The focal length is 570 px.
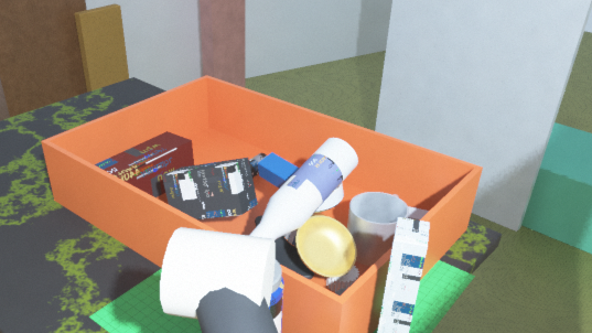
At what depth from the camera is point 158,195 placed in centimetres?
100.5

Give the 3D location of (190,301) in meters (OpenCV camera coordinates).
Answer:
(-0.065, 0.083, 0.342)

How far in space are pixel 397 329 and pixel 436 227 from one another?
0.19 metres

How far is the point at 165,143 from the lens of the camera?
1024mm

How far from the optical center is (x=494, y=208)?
92.98 inches

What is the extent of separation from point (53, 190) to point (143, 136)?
211 millimetres

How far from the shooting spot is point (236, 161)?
34.38 inches

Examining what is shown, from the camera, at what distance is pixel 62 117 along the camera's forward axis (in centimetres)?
128.8

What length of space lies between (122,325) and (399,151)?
532 mm

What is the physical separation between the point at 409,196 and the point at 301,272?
27.4 centimetres

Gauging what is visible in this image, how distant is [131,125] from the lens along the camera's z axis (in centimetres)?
107.4

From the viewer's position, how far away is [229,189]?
852mm

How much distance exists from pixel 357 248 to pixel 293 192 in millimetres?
152

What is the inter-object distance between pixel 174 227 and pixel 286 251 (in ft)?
0.62

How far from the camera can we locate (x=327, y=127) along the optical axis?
105.9 centimetres

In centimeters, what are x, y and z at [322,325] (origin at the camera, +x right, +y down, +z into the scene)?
(3.1, 18.8, 66.8)

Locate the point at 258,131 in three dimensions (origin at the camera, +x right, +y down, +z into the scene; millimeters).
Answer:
(-78, -71, 1173)

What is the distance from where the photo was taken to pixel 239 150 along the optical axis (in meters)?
1.18
